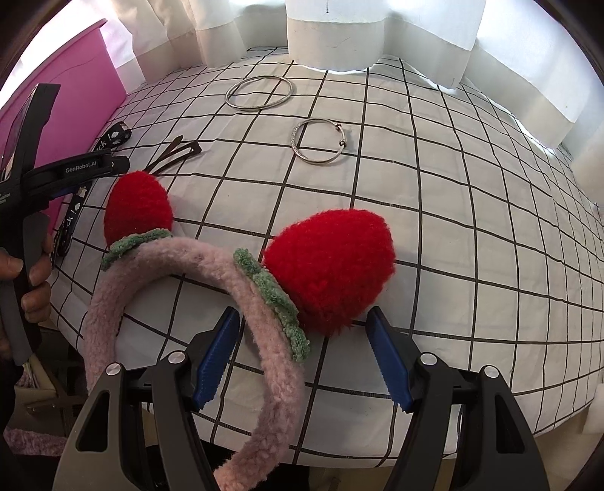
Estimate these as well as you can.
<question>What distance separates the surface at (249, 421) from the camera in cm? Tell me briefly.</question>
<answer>Estimated at 10.1 centimetres.</answer>
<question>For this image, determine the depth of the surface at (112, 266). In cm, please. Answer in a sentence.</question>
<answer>That's 10.7 centimetres.</answer>
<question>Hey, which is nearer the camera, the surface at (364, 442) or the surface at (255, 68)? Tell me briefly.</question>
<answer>Going with the surface at (364, 442).</answer>
